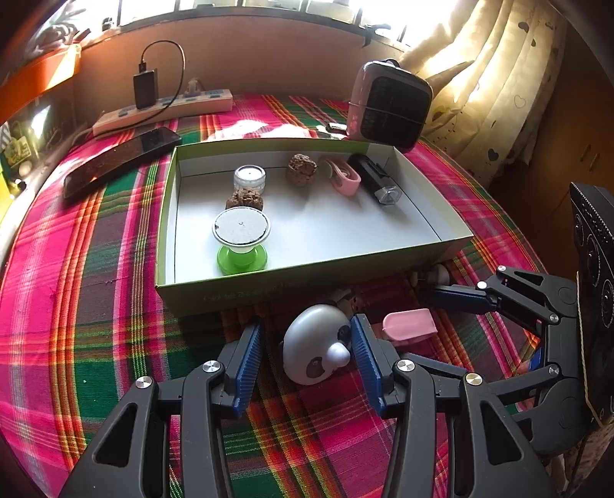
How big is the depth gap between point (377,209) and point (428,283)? My estimate is 5.8 cm.
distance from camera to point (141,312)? Close to 11.9 cm.
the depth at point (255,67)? Close to 38.5 cm.
